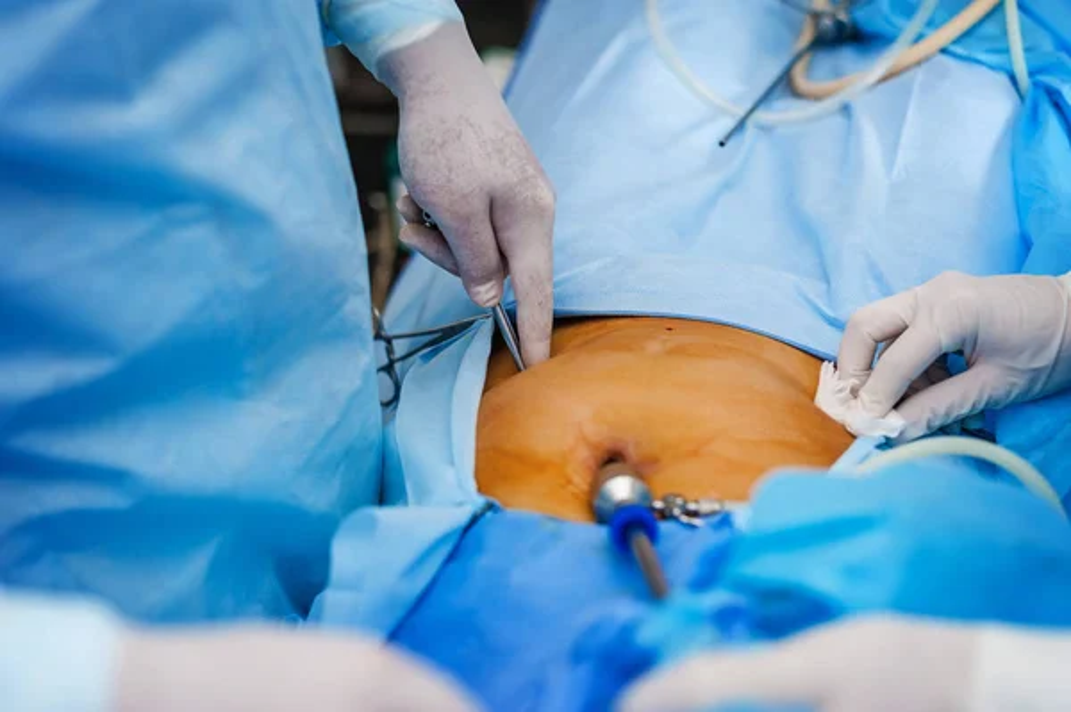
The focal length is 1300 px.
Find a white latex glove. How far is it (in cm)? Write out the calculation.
Location: (473, 181)
Opposite edges: (420, 41), (541, 359)
Span in pixels = √((541 − 420)² + (359 − 41)²) = 340 px
Actual span ≈ 17.1 cm
Distance from the camera = focal length × actual span / span in pixels = 1300 × 17.1 / 340 = 65.4 cm
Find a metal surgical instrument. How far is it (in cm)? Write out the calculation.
Location: (497, 311)
Opposite edges: (422, 209), (523, 368)
Span in pixels = √((523 − 422)² + (368 − 209)²) = 188 px
Actual span ≈ 10.0 cm
Distance from the camera = focal length × actual span / span in pixels = 1300 × 10.0 / 188 = 69.1 cm
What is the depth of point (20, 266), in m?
0.513
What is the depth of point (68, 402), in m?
0.531
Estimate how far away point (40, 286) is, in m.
0.517
